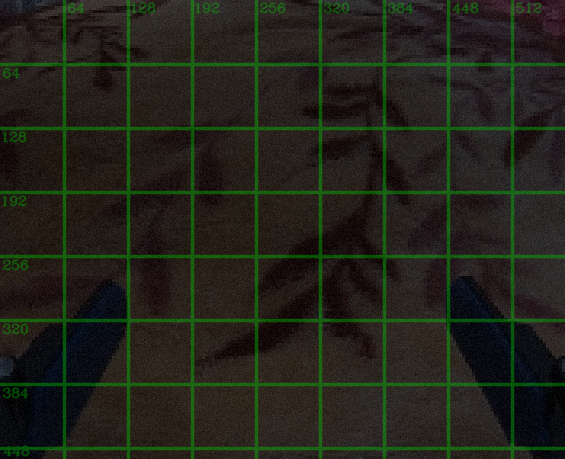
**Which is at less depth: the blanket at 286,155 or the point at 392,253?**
The point at 392,253

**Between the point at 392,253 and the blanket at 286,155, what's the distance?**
Approx. 8.1 cm

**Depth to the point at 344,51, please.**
Approx. 31.5 cm

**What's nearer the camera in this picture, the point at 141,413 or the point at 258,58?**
The point at 141,413

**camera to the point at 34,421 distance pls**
Approx. 6.2 cm

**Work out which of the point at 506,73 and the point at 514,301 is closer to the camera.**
The point at 514,301

